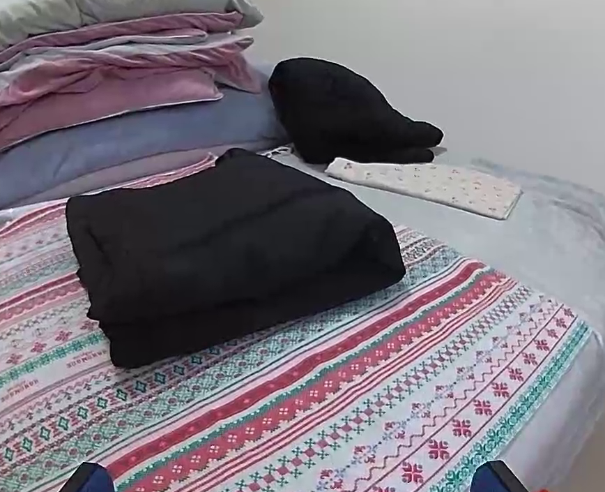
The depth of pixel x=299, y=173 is 54.3cm.
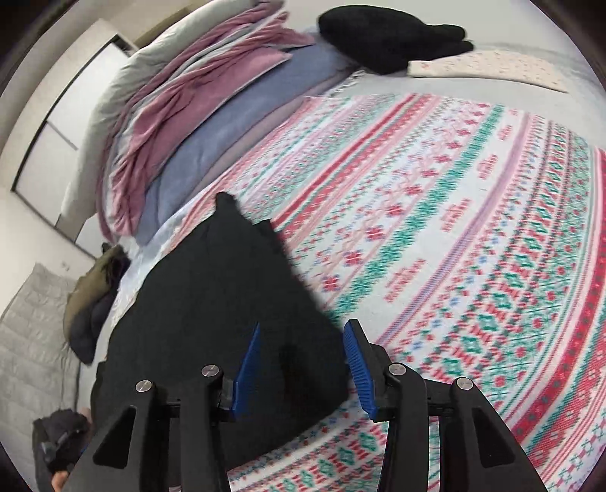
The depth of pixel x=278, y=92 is 46.0cm.
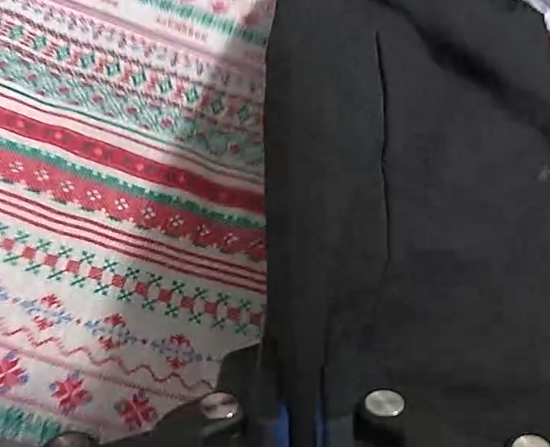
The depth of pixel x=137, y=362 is 19.2cm.
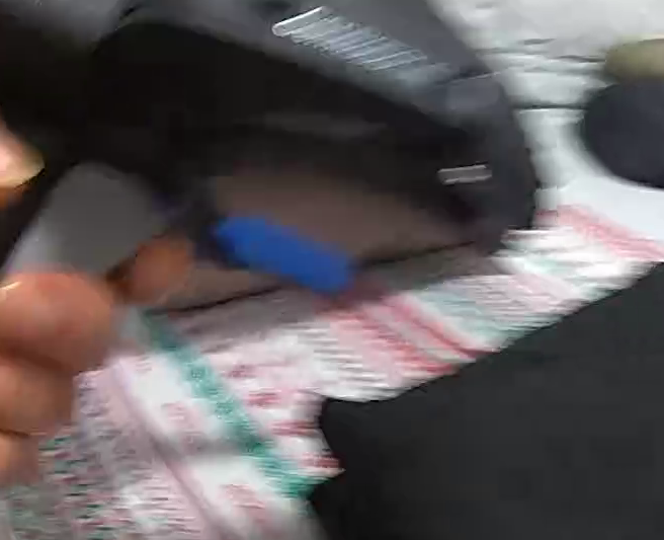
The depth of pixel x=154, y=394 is 30.9cm.
